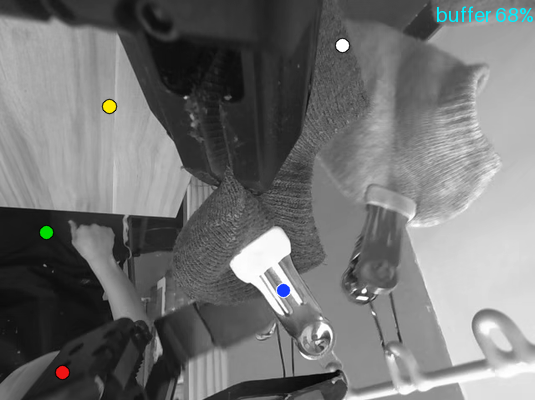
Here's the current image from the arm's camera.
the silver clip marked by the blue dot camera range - 10.8 cm.
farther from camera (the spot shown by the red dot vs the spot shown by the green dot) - The spot shown by the green dot.
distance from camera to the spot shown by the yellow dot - 31.9 cm.
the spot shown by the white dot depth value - 9.4 cm.
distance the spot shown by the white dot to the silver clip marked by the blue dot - 7.7 cm.
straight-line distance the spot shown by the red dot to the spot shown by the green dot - 88.8 cm.
